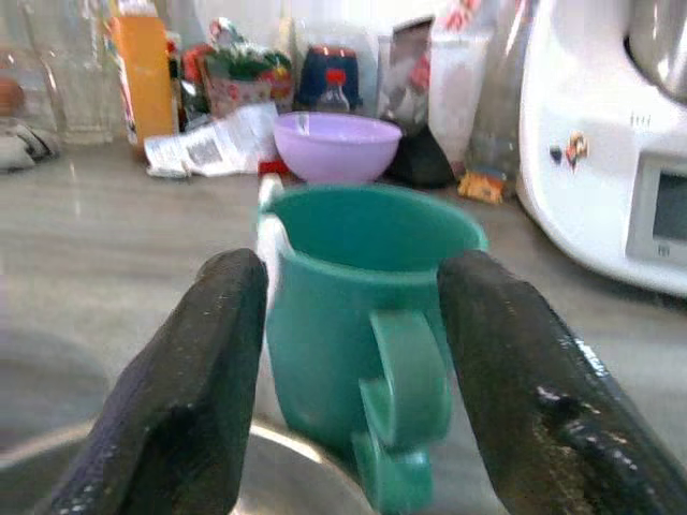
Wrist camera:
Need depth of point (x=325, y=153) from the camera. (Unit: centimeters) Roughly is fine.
42 cm, roughly.

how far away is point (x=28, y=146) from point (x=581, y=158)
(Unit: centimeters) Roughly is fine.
~52 cm

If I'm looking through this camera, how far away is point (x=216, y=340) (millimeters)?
I'd say 65 mm.

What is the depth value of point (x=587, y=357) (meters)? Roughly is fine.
The camera is 0.06 m from point (x=587, y=357).

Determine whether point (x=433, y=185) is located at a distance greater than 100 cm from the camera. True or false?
False

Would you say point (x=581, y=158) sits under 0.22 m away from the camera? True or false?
False

